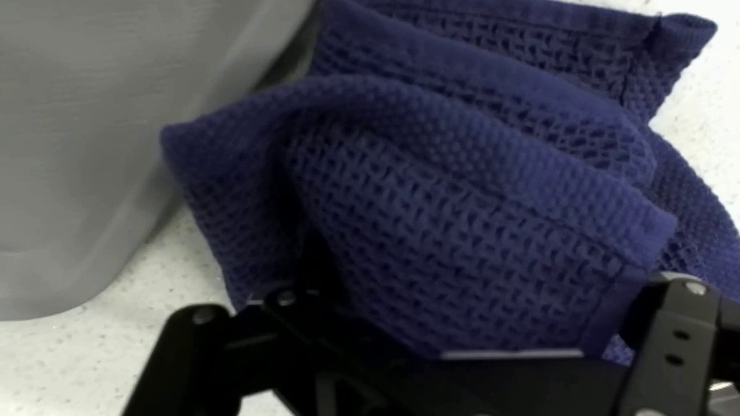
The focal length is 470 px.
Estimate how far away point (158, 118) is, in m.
0.153
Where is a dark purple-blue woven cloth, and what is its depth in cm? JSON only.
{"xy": [458, 149], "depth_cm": 11.0}
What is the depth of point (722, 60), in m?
0.153
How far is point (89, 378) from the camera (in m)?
0.209
